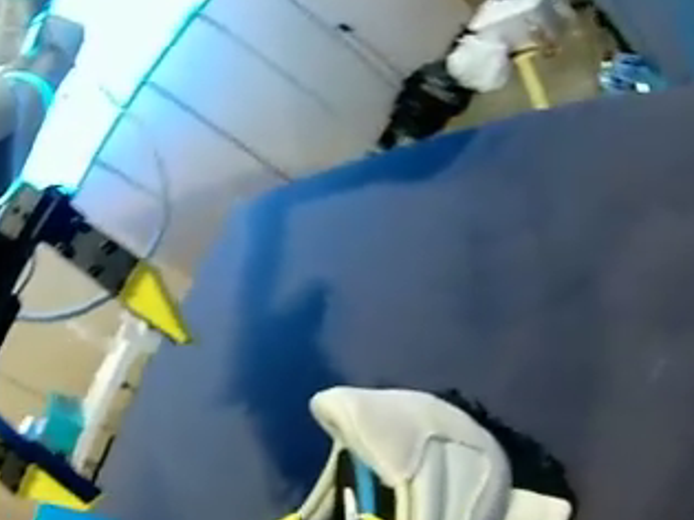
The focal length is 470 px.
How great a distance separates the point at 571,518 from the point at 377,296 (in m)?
0.261

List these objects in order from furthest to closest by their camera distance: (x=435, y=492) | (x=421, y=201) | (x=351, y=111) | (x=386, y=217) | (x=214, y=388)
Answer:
1. (x=351, y=111)
2. (x=214, y=388)
3. (x=386, y=217)
4. (x=421, y=201)
5. (x=435, y=492)

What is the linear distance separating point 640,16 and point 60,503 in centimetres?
79.1

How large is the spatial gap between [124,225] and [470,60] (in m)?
1.762

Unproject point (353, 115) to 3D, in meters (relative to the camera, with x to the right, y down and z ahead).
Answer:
(0.038, -0.768, 2.391)

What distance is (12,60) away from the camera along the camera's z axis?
0.455 metres

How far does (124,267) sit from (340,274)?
31.6 centimetres

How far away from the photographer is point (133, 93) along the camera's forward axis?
4.843 ft

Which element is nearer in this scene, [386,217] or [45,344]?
[386,217]

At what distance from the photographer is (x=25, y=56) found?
0.457 m

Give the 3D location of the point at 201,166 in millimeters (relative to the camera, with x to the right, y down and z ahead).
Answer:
(-671, -454, 2089)

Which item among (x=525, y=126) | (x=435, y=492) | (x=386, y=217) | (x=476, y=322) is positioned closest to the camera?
(x=435, y=492)

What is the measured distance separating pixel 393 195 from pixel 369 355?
196 mm

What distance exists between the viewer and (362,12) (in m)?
2.296

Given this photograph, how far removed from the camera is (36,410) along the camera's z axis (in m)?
1.913

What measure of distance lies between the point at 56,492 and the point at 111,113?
1.625 metres

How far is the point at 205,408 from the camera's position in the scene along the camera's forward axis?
0.562 metres

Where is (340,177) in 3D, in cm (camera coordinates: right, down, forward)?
(-0.9, -11.5, 64.3)

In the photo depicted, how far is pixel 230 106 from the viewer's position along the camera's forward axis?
2099mm

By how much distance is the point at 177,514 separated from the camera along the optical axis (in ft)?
1.528

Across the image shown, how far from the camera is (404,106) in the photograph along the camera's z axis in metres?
2.342

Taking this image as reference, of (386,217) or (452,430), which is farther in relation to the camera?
(386,217)
